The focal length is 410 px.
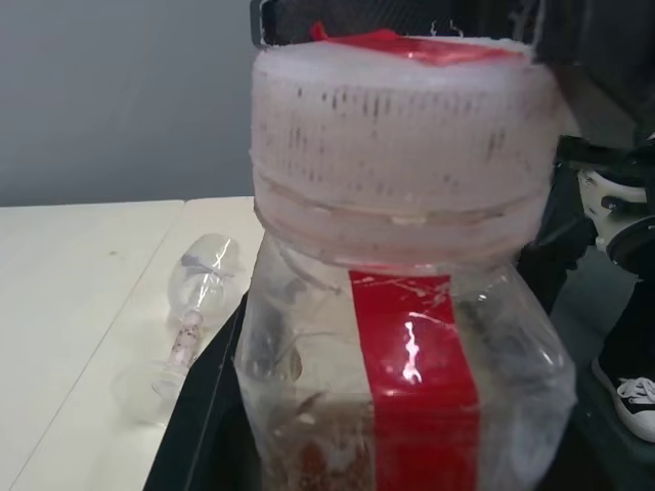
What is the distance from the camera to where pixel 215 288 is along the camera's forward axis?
0.356 m

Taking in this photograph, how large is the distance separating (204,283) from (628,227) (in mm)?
317

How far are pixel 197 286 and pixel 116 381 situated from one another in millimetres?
98

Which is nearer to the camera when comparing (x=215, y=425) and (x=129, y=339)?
(x=215, y=425)

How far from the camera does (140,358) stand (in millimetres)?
343

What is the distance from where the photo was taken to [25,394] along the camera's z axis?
1.037ft

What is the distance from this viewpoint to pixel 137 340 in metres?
0.363

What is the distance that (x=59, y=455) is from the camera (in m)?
0.274

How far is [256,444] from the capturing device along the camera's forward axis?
6.3cm

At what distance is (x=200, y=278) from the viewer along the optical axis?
1.150 feet

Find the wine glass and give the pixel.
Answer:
(204, 277)

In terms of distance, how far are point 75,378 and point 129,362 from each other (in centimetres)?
4.2

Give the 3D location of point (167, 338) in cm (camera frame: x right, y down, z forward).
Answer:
(-14.5, 8.3, 36.5)

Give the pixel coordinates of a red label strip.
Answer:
(413, 378)

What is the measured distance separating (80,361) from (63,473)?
101 millimetres

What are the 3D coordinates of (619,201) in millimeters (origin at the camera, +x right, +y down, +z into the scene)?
(183, -29, 249)

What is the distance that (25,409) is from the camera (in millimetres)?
305
